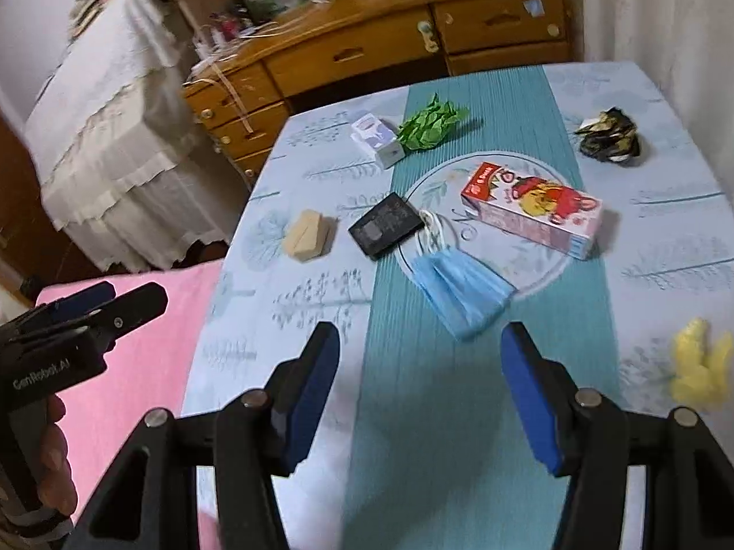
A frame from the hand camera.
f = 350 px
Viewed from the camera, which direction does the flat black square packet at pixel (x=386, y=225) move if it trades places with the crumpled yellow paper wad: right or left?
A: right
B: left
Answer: A
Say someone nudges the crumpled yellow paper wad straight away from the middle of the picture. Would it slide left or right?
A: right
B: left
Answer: A
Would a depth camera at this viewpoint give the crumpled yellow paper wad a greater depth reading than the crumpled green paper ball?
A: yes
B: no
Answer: B
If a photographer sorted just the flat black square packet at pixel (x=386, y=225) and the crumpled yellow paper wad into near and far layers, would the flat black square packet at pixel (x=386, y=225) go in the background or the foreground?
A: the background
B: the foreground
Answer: A
